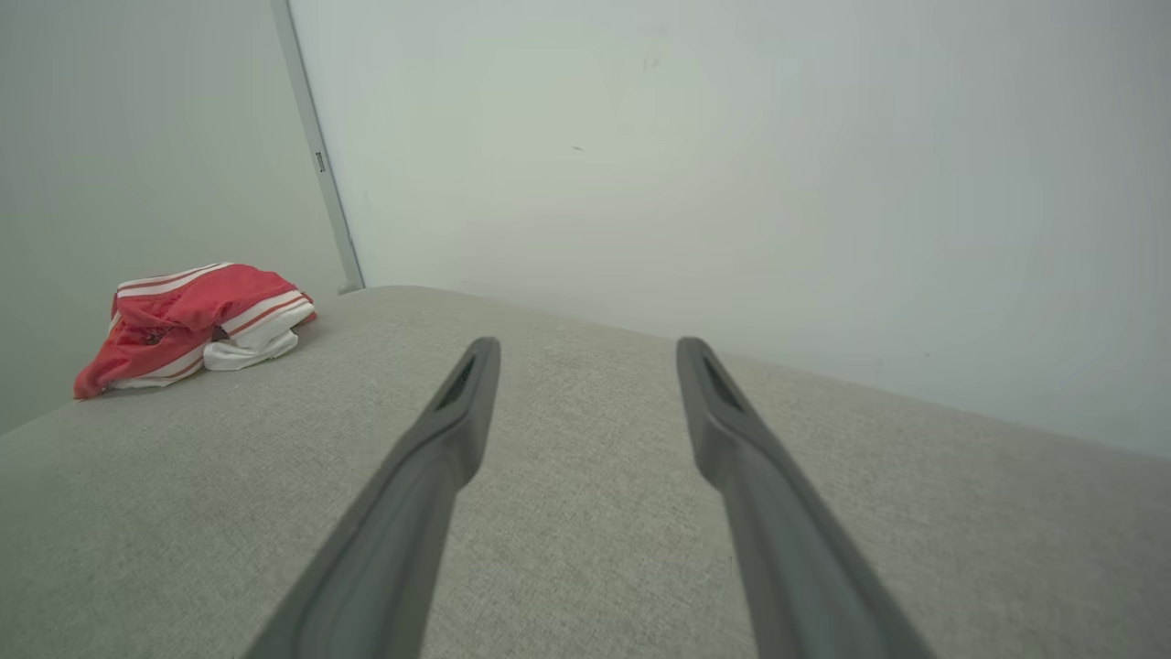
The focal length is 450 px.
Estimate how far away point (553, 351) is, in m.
0.404
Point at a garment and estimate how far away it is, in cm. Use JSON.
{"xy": [198, 321], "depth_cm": 37.6}
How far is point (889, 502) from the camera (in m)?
0.227
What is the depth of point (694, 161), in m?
0.505
